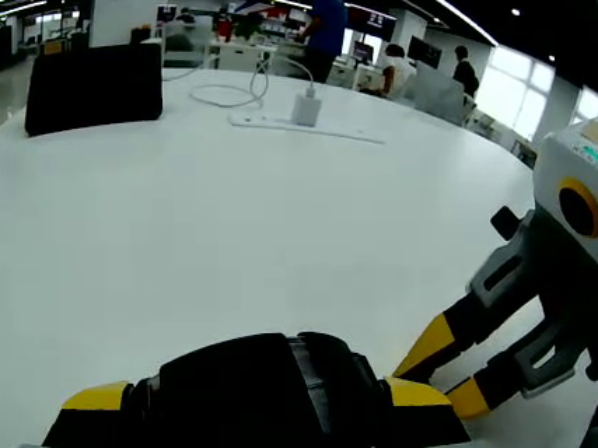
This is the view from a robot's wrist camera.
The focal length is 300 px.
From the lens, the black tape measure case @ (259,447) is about 6 centimeters away.
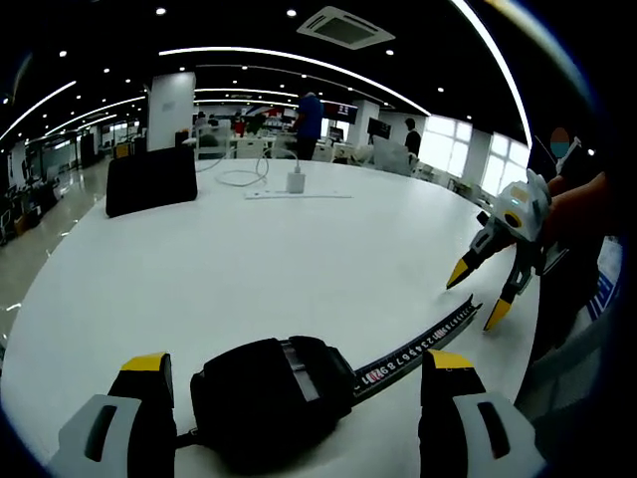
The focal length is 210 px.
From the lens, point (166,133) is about 354 centimeters away.
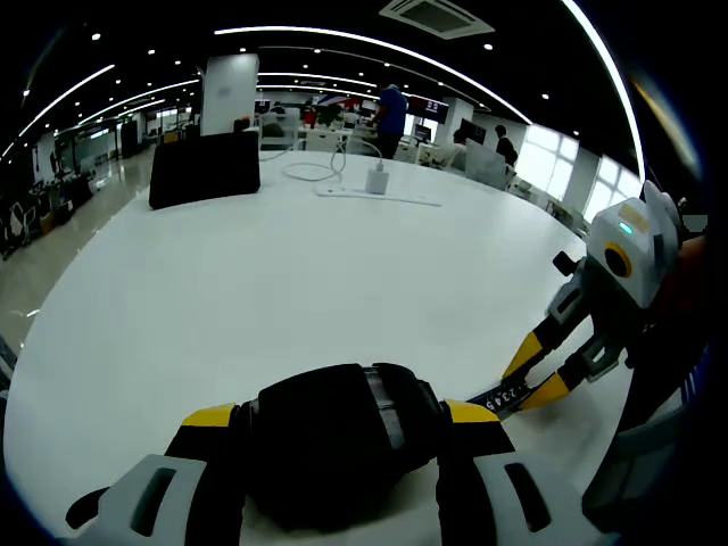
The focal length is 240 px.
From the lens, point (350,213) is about 37 centimeters away.
